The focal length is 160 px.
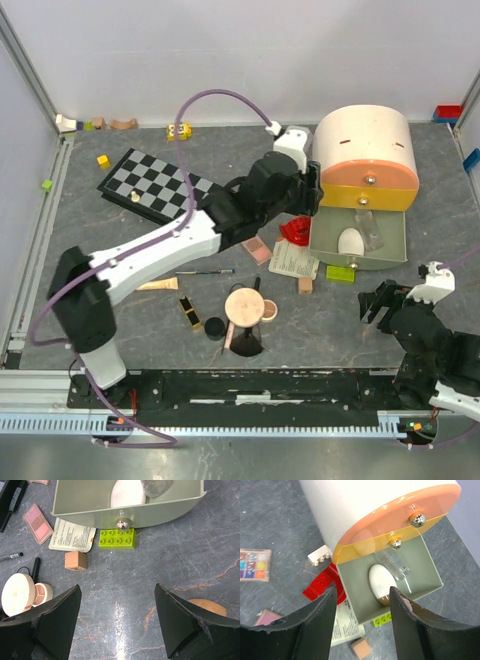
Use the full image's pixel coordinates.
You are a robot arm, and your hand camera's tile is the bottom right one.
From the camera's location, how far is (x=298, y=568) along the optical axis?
0.372 meters

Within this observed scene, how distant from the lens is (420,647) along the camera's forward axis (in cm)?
6.7

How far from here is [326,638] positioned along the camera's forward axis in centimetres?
10.6

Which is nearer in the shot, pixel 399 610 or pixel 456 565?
pixel 399 610

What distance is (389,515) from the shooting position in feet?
0.622

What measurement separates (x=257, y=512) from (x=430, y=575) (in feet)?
1.405

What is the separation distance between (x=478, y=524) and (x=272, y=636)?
2.072 ft

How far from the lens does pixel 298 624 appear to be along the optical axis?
0.230 feet

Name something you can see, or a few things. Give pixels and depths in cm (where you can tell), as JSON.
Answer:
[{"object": "open drawer", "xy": [428, 573], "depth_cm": 37.2}, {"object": "clear bottle", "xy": [393, 562]}, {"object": "multicolour palette", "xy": [249, 564], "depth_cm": 34.3}]

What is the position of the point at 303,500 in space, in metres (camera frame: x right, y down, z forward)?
(-0.144, -0.178, 0.419)

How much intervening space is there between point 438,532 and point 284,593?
18.50 inches

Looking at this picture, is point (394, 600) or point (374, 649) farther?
point (374, 649)

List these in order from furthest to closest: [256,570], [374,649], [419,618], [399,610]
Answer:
[374,649] > [256,570] > [399,610] > [419,618]

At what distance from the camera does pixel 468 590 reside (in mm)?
478

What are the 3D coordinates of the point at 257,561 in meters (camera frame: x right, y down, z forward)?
(-0.218, -0.020, 0.349)

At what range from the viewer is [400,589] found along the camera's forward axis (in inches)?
15.81

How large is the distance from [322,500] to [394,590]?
16.5 cm

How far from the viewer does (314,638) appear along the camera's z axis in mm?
82
